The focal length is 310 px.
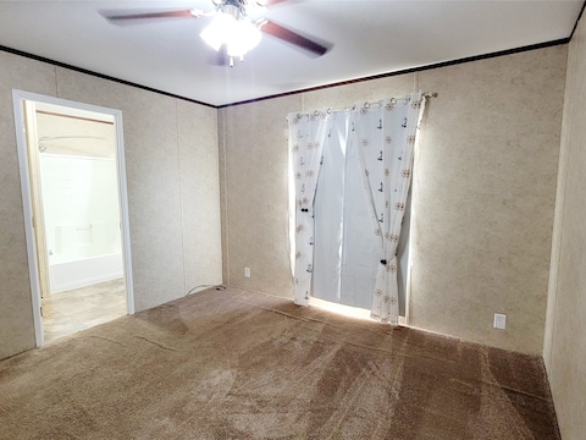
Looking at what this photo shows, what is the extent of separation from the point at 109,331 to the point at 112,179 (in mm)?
3168

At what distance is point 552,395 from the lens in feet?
6.21

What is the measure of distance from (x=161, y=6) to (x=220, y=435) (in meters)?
2.47

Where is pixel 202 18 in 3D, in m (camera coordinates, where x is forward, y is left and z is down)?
(1.93, 0.56, -1.25)

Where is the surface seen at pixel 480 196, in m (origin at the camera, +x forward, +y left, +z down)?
(2.48, -1.53, -0.19)

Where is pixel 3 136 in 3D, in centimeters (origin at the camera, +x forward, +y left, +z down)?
(241, 220, -64)

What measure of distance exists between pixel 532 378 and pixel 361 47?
2.66m

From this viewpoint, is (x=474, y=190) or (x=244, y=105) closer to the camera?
(x=474, y=190)

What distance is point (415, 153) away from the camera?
2747 mm

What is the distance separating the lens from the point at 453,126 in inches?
101

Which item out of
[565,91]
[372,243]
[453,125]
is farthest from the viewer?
[372,243]

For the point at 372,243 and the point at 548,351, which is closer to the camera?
the point at 548,351

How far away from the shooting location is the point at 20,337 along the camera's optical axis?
258cm

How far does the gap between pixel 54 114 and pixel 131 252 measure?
2.59 m

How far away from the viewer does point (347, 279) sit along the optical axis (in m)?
3.22

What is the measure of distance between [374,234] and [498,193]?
3.54ft

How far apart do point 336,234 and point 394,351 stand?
49.1 inches

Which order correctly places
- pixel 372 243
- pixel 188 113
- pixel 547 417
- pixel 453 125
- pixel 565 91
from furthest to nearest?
pixel 188 113
pixel 372 243
pixel 453 125
pixel 565 91
pixel 547 417

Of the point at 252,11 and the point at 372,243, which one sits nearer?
the point at 252,11

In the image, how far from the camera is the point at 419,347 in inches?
101

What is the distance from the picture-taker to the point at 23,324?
2590mm

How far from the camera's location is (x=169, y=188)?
3612 mm

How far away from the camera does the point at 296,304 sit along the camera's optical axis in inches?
140
